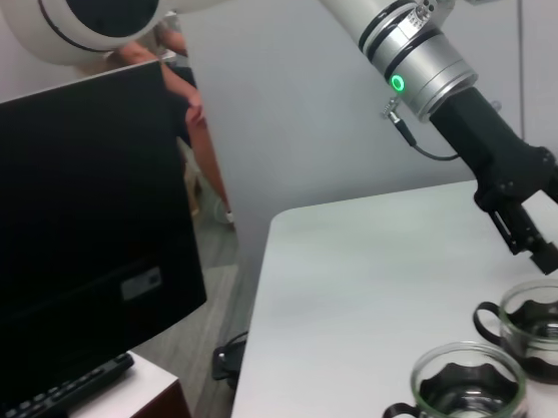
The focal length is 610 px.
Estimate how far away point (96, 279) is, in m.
0.701
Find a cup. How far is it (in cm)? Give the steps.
Pixel: (553, 319)
Endpoints: (536, 380), (542, 281)
Size in the image = √((542 − 536)² + (380 − 281)²) = 99 px
Real size ≈ 7.5 cm
Depth = focal length × real size / size in the image = 610 × 7.5 / 99 = 46.2 cm
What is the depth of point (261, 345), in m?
0.555
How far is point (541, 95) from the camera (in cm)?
75.4
